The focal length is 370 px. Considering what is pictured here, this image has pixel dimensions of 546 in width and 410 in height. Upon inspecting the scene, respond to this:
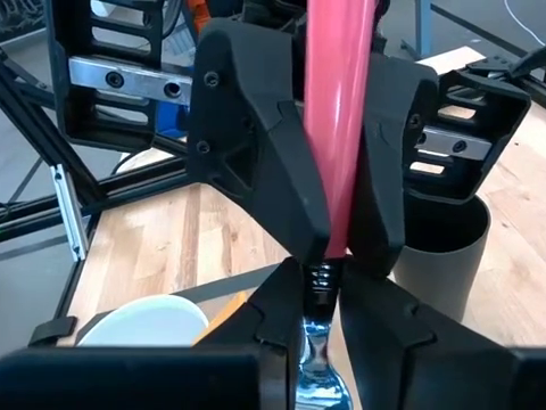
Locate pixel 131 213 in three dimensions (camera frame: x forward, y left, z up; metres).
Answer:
(0.622, 0.237, -0.014)

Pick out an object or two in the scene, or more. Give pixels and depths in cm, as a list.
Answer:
- dark cylinder (439, 261): 26.1 cm
- pink handle (332, 171): 9.5 cm

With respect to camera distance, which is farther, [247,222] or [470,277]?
[247,222]

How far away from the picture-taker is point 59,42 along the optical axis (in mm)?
124

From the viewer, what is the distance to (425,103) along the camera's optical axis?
132 mm

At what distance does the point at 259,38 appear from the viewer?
117mm

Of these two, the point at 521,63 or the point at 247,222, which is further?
the point at 521,63

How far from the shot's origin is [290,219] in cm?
9.1

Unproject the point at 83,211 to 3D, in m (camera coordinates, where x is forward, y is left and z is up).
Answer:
(0.638, 0.324, -0.011)

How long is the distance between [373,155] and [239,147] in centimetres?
5.2

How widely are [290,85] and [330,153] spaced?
31 millimetres

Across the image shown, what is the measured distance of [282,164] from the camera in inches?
3.65

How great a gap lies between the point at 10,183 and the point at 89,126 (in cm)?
302.2

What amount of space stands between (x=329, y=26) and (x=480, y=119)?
109 mm

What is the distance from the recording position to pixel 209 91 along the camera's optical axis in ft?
0.40

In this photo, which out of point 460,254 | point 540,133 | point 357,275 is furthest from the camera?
point 540,133

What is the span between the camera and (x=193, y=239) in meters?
0.53

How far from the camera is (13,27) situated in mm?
4980
